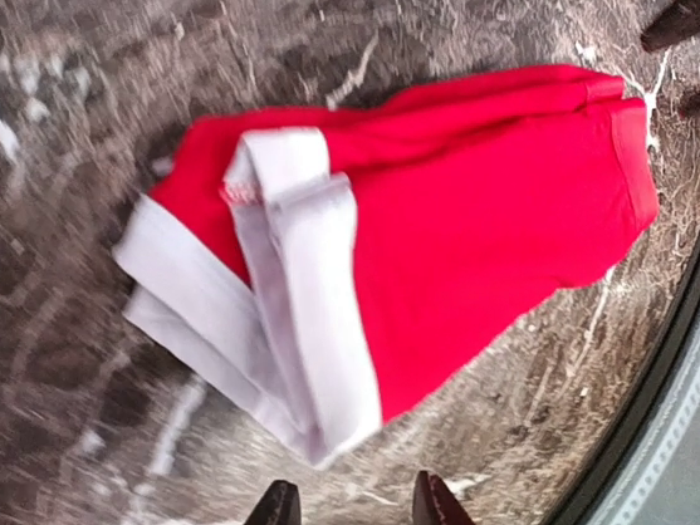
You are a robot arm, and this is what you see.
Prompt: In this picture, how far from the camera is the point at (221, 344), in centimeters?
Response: 11.4 centimeters

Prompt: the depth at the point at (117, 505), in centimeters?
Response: 12.1 centimeters

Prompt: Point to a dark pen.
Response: not in this picture

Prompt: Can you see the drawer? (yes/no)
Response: no

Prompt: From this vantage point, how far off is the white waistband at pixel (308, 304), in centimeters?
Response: 10.4 centimeters

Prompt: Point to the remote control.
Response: no remote control visible

